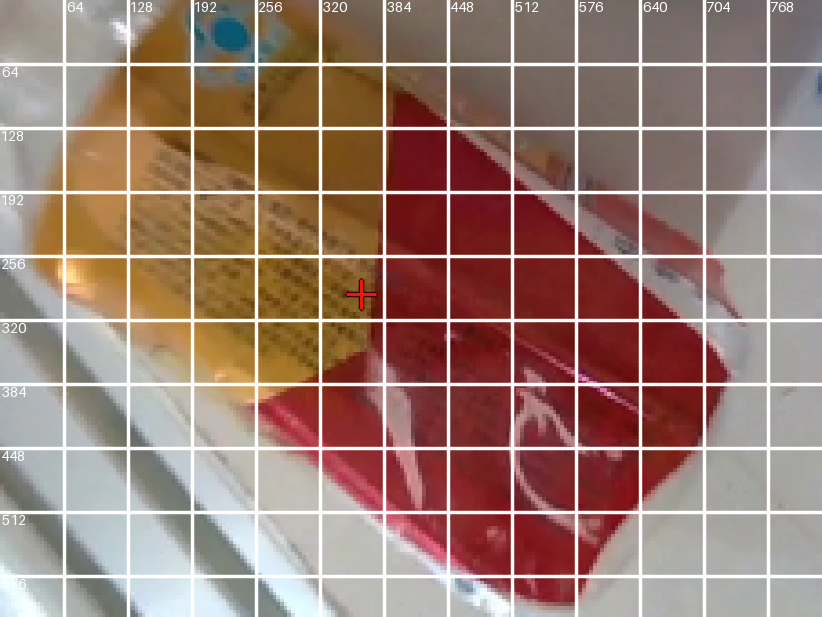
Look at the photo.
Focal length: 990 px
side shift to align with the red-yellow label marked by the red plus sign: left: 0.7cm
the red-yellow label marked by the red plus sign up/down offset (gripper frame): up: 0.5cm
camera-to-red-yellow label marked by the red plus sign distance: 12.3cm
